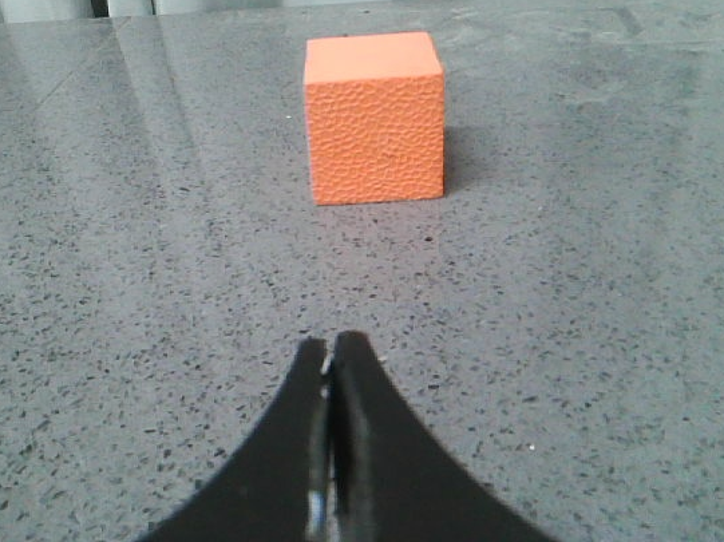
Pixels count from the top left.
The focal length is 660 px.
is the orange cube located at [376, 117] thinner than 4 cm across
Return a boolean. False
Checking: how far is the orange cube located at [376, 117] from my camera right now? 28.0 cm.
